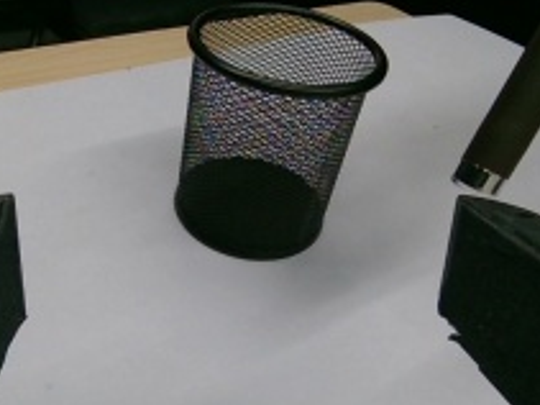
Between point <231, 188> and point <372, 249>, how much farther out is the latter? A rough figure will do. 0.05 metres
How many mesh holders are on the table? There is one mesh holder.
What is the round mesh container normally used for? Holding pens and pencils.
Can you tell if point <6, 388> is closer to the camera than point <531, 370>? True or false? false
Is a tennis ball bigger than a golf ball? Yes, a tennis ball is bigger than a golf ball.
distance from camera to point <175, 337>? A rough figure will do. 0.24 metres
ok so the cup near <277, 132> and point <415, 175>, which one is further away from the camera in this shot point <415, 175>
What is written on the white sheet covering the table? Nothing, the sheet looks blank.
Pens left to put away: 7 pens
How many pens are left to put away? There are 7 pens left to put away.
